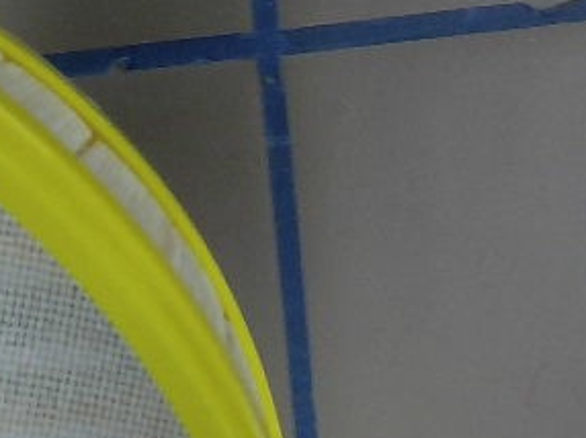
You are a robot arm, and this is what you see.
**Question:** As seen in the photo, which lies farther from the camera: the spot at pixel column 27, row 97 or the spot at pixel column 285, row 310?
[a] the spot at pixel column 27, row 97 [b] the spot at pixel column 285, row 310
**Answer:** b

**Question:** If I'm looking through this camera, how far away is the spot at pixel column 109, row 228?
[a] 11.3cm [b] 2.6cm [c] 6.9cm [d] 4.3cm
**Answer:** a

**Question:** Depth estimate for the spot at pixel column 332, row 277, please.
[a] 86.9cm [b] 40.2cm
**Answer:** b

**Question:** Could you work out the distance between the spot at pixel column 285, row 310 and the spot at pixel column 224, row 46?
[a] 15.7cm [b] 11.2cm
**Answer:** b

**Question:** How far apart, point to point, are the spot at pixel column 27, row 97 and the spot at pixel column 187, row 234?
[a] 1.8cm [b] 3.2cm
**Answer:** b

